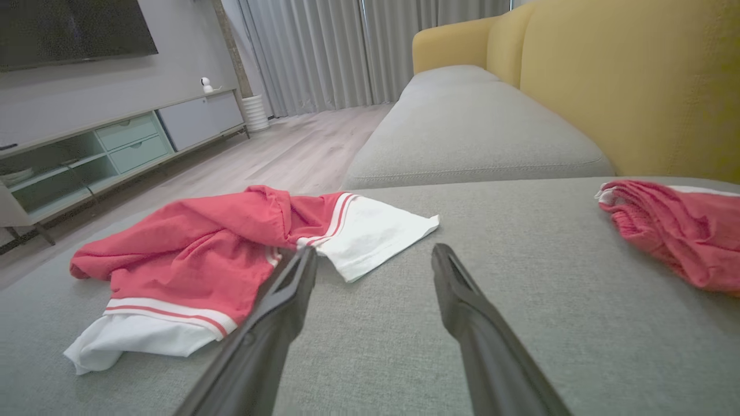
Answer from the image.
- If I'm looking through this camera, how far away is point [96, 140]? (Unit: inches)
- About 64.0in from the camera.
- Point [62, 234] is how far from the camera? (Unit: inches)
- It's 60.9in away.
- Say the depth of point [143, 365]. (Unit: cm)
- Its depth is about 22.3cm.
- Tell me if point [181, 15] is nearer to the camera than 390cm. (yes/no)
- Yes.
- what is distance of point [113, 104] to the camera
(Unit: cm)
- Roughly 200.4cm from the viewpoint.
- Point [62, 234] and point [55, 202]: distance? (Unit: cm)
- The distance is about 19.1cm.
